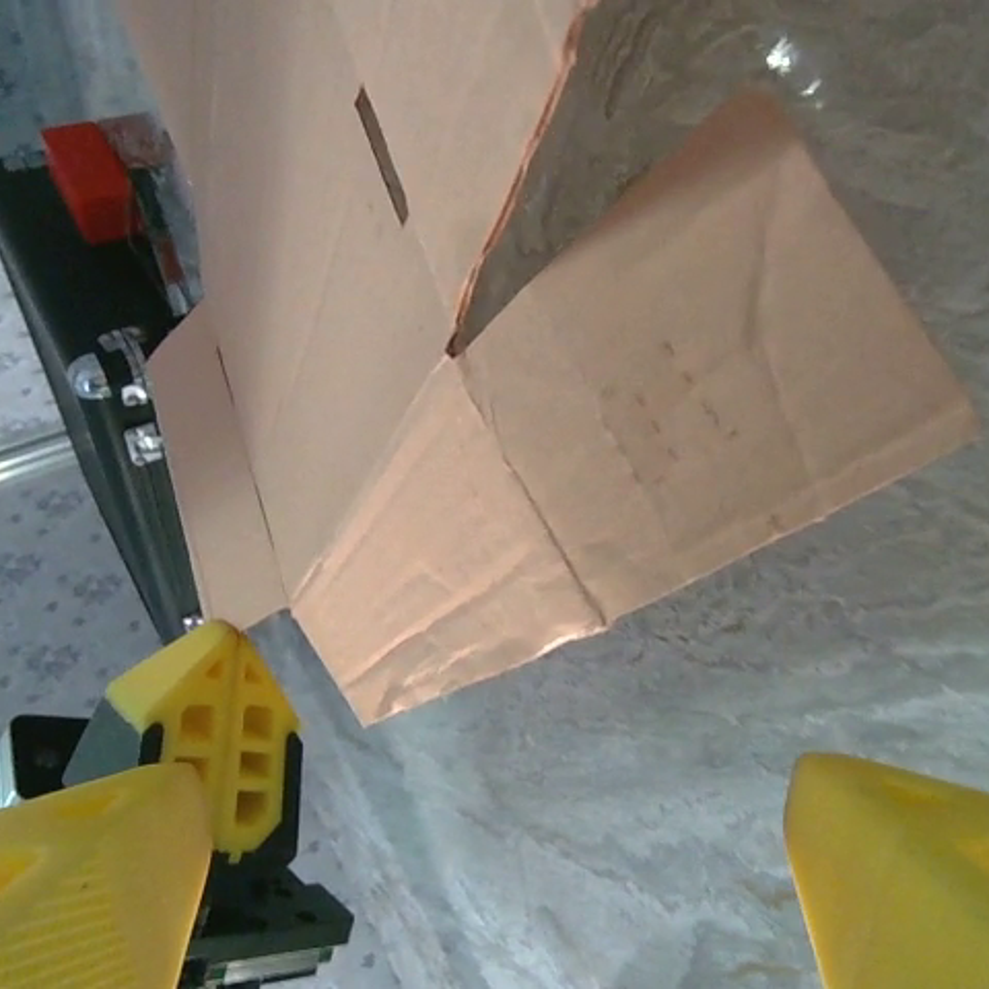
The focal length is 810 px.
(1) Which sideways move, left or right, lines the gripper up with the black case @ (x=81, y=293)?
Solution: Left.
(2) Is the red block @ (x=89, y=176) to the right of the fingers? Yes or no?
Solution: No.
(3) I need the gripper to get away from the red block @ (x=89, y=176). In the image, should it go down or up?
Solution: Down.
(4) Is the gripper's fingertip position short of the black case @ (x=81, y=293) after moving 0.68 metres forward? Yes or no?
Solution: No.
